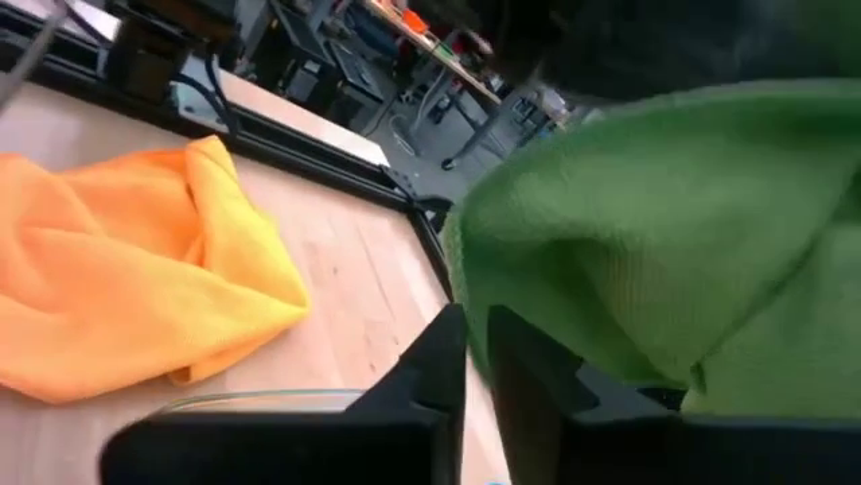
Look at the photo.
[request] When adding a border on one side to centre the green towel near (659, 233), which side is left without a border, right or left?
[A] right [B] left
[reply] [B] left
[request] Does a leftward nudge carry the orange-yellow towel near (151, 282) away from the centre or toward the centre of the image?
[A] away from the centre [B] toward the centre
[reply] [A] away from the centre
[request] If you were aiming the camera, would you swing it left or right to put the orange-yellow towel near (151, 282) dead centre?
[A] left [B] right
[reply] [A] left
